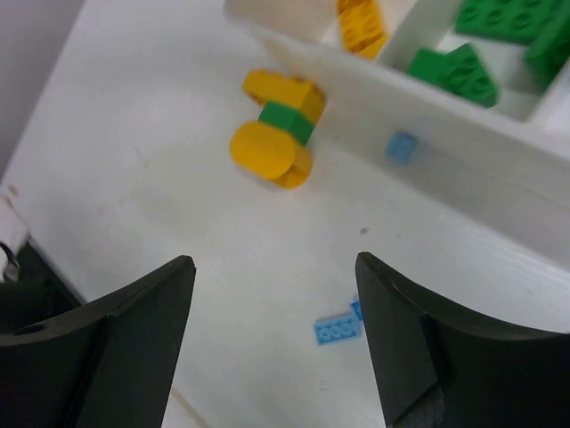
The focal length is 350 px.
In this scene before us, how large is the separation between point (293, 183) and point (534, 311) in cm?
18.0

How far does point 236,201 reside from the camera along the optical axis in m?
0.312

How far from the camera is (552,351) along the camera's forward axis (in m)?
0.043

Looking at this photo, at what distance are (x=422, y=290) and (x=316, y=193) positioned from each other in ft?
0.601

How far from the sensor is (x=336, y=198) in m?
0.269

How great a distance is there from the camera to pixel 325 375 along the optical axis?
248 mm

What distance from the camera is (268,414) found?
0.262 m

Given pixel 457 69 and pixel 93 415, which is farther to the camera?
pixel 457 69

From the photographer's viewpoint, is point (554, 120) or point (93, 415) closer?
point (93, 415)

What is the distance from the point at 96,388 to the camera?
0.075 m

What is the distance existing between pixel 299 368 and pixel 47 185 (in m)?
0.415

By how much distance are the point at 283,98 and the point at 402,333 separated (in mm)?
218

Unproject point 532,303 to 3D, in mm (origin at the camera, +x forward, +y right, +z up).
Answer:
(201, 142, -50)

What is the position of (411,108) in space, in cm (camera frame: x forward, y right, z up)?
(18.5, 6.6, 5.7)

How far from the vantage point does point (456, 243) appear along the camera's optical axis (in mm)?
225

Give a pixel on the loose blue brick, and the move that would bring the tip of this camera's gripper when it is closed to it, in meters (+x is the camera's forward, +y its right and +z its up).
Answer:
(338,330), offset (0.097, 0.042, -0.060)

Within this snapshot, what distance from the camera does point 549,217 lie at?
0.672 feet

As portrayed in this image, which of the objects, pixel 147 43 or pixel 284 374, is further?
pixel 147 43
